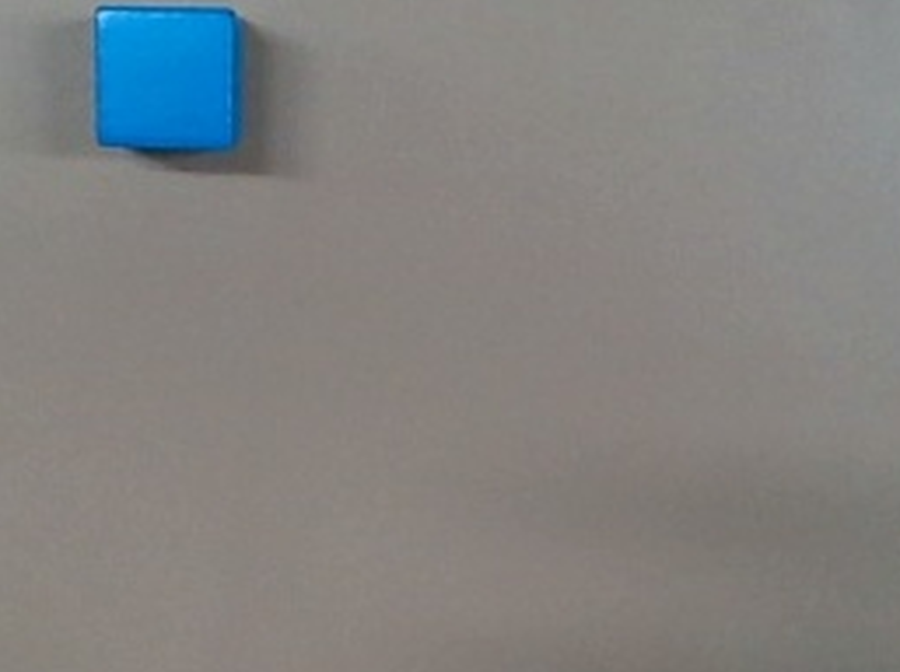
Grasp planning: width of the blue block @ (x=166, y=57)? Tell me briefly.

The real-world width of the blue block @ (x=166, y=57) is close to 5.4 cm.

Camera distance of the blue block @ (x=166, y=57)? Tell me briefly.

Relative to the camera, the blue block @ (x=166, y=57) sits at a depth of 50.4 cm.

